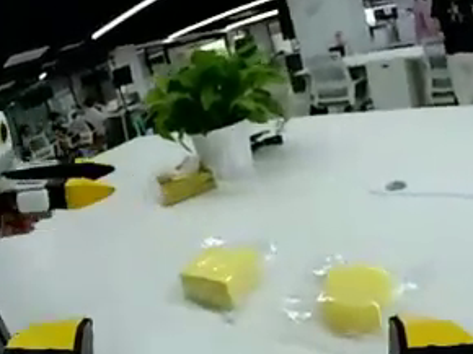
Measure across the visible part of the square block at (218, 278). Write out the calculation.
Real span ≈ 10.2 cm
Opposite edges: (181, 278), (260, 278)
Span in the image = 260 - 181 = 79 px
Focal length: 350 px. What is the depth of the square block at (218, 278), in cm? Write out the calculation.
Distance = focal length · real span / span in the image = 350 · 10.2 / 79 = 45.2 cm
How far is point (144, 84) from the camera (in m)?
5.59
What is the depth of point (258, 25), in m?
5.47
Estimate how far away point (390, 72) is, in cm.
290.7
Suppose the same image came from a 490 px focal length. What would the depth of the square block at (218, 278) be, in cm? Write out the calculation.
Distance = focal length · real span / span in the image = 490 · 10.2 / 79 = 63.3 cm
